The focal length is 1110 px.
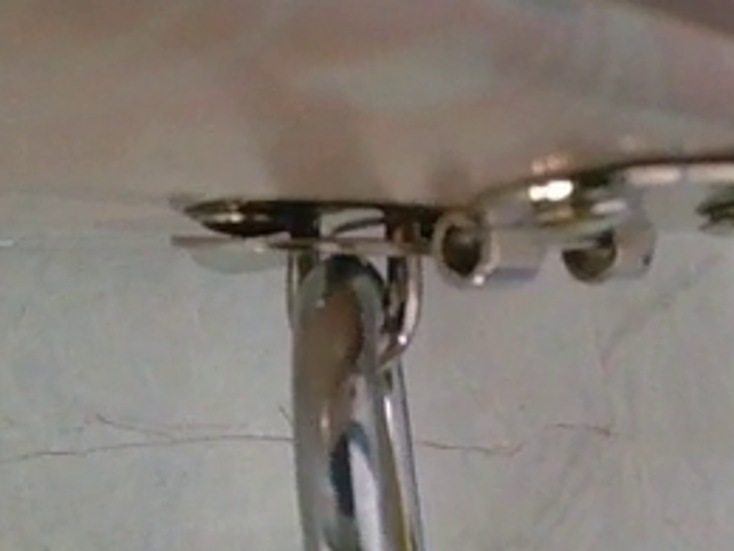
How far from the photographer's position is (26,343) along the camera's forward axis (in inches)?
5.20

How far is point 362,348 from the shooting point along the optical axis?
6.8cm

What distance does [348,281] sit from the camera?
0.228 feet

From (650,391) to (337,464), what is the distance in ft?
0.656

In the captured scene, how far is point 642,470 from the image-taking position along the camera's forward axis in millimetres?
253

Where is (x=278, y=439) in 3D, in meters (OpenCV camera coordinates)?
(-0.013, 0.024, 0.163)

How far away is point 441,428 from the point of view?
0.194 m

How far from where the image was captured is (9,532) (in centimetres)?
13.0

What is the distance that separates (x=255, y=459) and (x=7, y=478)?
0.040 meters

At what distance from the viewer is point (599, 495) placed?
0.780 ft

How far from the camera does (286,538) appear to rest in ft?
0.539

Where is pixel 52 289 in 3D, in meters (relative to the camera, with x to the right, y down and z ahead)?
(-0.037, 0.002, 0.135)

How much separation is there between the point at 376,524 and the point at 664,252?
0.203m

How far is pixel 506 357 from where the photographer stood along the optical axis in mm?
209

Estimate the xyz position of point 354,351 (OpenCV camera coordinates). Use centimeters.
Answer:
(-0.1, 0.5, 6.8)
